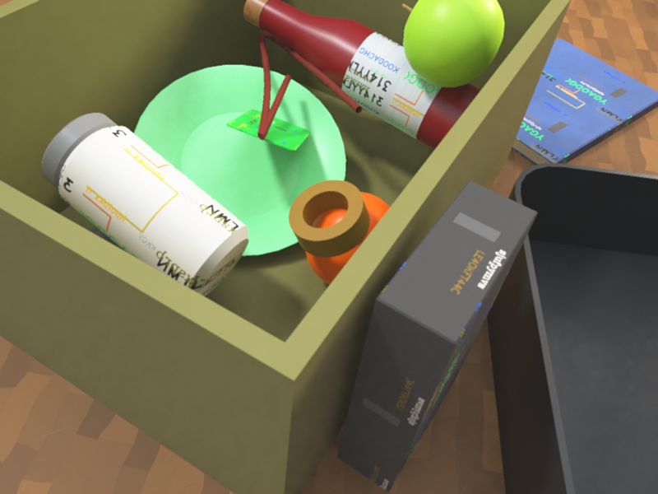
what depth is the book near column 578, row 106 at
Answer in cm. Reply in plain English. The distance from the camera to the book near column 578, row 106 comes out to 64.4cm.
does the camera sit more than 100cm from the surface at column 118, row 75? No.
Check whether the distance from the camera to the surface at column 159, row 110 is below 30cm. No.
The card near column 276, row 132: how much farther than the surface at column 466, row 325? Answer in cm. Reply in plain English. The difference in camera distance, the card near column 276, row 132 minus the surface at column 466, row 325, is 21.6cm.
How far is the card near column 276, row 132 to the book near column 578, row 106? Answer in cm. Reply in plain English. Straight-line distance, the card near column 276, row 132 to the book near column 578, row 106: 36.5cm.
